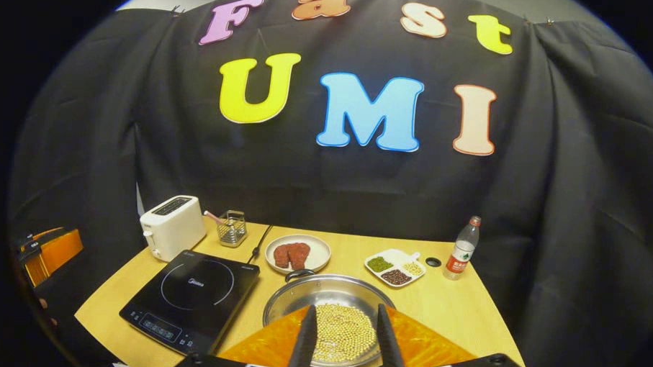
- The induction cooktop at (189,298) — depth?
Options: 823 millimeters | 393 millimeters | 1722 millimeters
- 393 millimeters
- What's the camera depth reading for the spot at pixel (237,60)?
Options: 529 millimeters | 1240 millimeters | 810 millimeters | 345 millimeters
- 810 millimeters
- I'd like to know the distance between the spot at pixel (446,208) and the bean-filled pot at (327,300).
Options: 1224 millimeters | 2505 millimeters | 598 millimeters | 292 millimeters
- 598 millimeters
- The bean-filled pot at (327,300) — depth?
Options: 880 millimeters | 3056 millimeters | 472 millimeters | 1640 millimeters
- 472 millimeters
- How far from the camera would you say the spot at pixel (513,286) is?
Options: 219 millimeters | 626 millimeters | 370 millimeters | 1058 millimeters
- 626 millimeters
- Give me the direct distance from the spot at pixel (314,242) to the induction cooktop at (189,298).
Options: 464 millimeters | 909 millimeters | 237 millimeters
- 464 millimeters
- Depth reading at the spot at pixel (307,216)?
Options: 200 millimeters | 892 millimeters | 423 millimeters | 95 millimeters
- 892 millimeters
- How far does the spot at pixel (245,183) lie from the point of view of this shot?
Options: 904 millimeters | 463 millimeters | 238 millimeters | 1762 millimeters
- 904 millimeters
